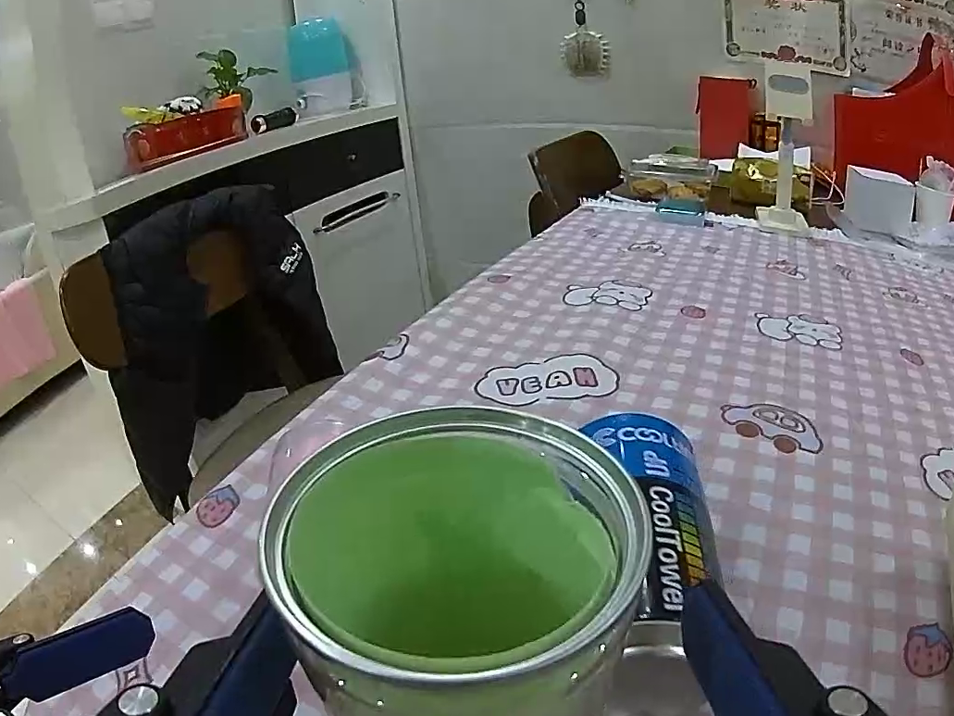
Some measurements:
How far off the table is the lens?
It's 0.203 m up.
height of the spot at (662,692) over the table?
Its height is 0.035 m.
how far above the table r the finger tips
The tips are 0.097 m up.
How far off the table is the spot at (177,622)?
It's 0.000 m up.
